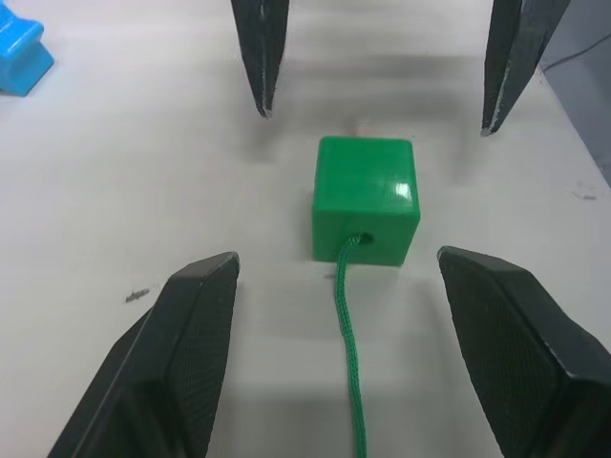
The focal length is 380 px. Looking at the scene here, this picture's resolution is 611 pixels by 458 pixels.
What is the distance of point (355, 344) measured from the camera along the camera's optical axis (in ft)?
0.345

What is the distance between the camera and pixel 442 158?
145 mm

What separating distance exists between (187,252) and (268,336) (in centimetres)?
4.0

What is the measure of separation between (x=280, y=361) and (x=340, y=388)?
1.8 cm

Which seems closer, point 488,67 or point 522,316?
point 522,316

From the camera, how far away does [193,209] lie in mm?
133

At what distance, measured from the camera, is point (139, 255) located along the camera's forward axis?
4.86 inches

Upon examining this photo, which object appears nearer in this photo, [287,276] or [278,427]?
[278,427]

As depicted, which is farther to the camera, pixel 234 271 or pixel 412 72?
pixel 412 72

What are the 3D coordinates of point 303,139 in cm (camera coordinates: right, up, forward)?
(-0.1, 3.5, 15.1)

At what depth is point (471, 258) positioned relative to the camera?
84 mm

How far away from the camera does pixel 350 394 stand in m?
0.098

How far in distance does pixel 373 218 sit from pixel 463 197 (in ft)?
0.168

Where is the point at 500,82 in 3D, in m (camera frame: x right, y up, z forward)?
(0.056, 0.042, 0.106)

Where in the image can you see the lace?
(350, 363)

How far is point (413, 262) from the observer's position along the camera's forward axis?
11.9cm

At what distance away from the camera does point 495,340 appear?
0.230ft

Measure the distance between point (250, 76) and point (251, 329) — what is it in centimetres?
7.9
